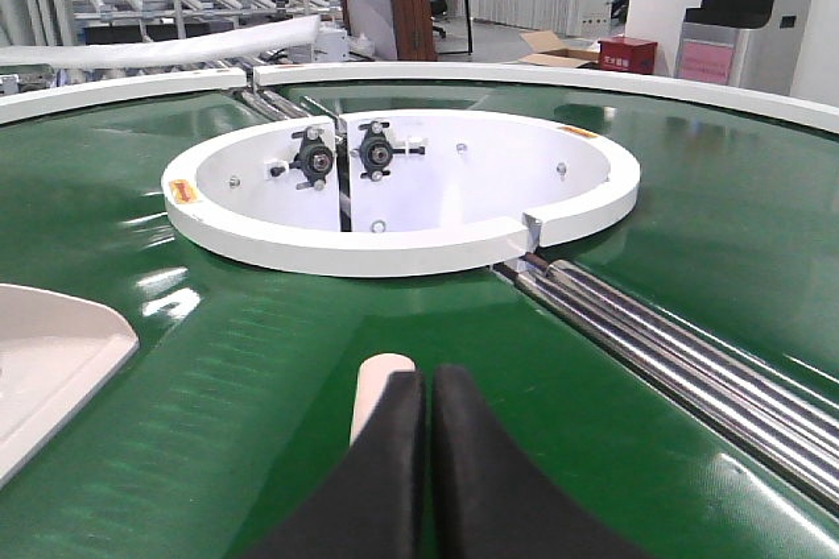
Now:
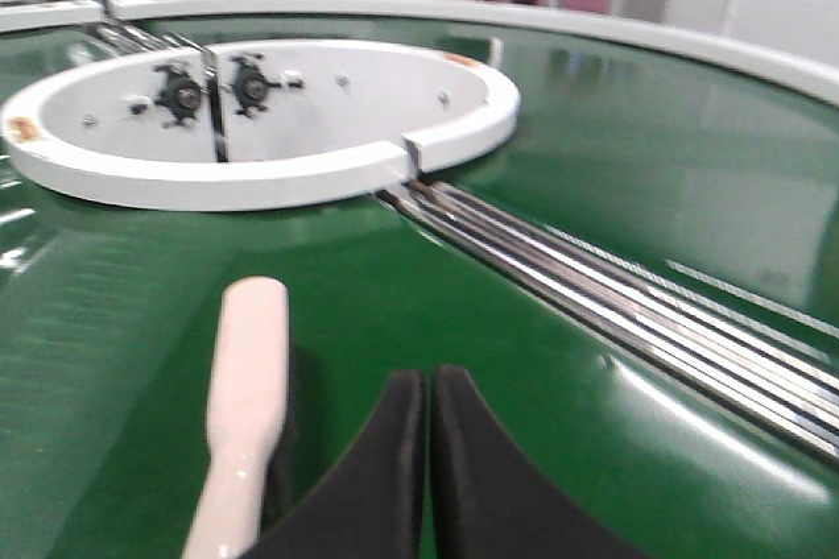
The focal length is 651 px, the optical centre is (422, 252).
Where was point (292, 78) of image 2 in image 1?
[414, 144]
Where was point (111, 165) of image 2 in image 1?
[257, 230]
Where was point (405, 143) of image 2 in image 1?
[526, 218]
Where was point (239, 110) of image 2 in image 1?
[364, 173]
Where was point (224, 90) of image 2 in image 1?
[352, 154]
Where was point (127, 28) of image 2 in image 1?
[266, 93]
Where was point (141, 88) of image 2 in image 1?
[281, 153]
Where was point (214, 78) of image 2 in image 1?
[342, 143]
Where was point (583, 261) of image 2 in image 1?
[708, 353]
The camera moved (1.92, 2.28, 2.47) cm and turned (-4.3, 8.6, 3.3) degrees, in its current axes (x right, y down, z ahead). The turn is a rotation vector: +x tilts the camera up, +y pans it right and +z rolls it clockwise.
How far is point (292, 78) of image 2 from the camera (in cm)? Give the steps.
In image 1: (414, 144)
Lens distortion: small
Corrected for the turn = (414, 144) rotated by (4.3, -8.6, -3.3) degrees = (307, 95)
Disparity in y = 95 − 78 = 17 px
Pixels from centre = 95 − 252 = -157 px
Depth = (focal length × move down − pixels from centre × move ahead) / disparity = (651 × 2.28 − (-157) × 2.47) / 17 = (1484.28 − (-387.79)) / 17 = 1872.07 / 17 = 110.1 cm
